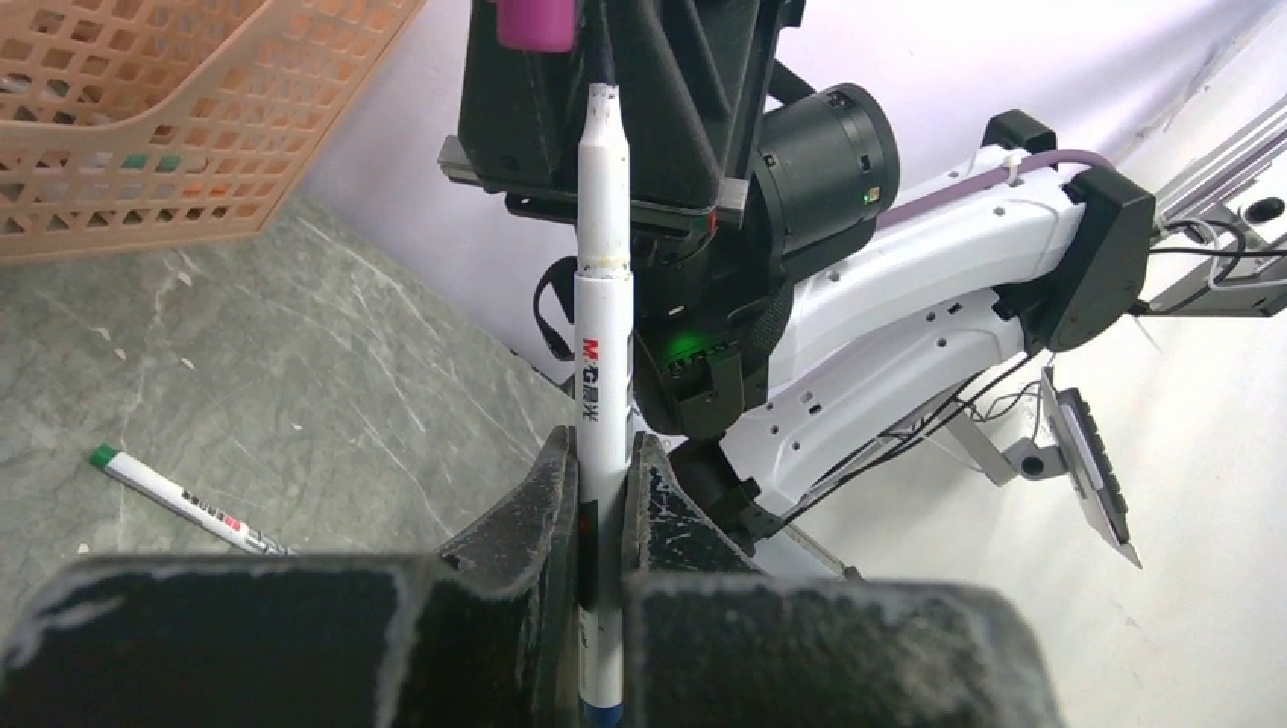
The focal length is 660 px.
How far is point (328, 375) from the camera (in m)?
0.443
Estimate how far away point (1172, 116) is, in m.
0.714
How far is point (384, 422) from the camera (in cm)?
45.4
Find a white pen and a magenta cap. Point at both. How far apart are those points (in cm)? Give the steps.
White pen: pixel (149, 484), depth: about 29.6 cm
Magenta cap: pixel (528, 29), depth: about 9.4 cm
Gap across the image: about 23.2 cm
Depth gap = 29.6 - 9.4 = 20.2 cm
Straight-line distance = sqrt(gap across the image^2 + depth gap^2) = sqrt(23.2^2 + 20.2^2) = 30.8 cm
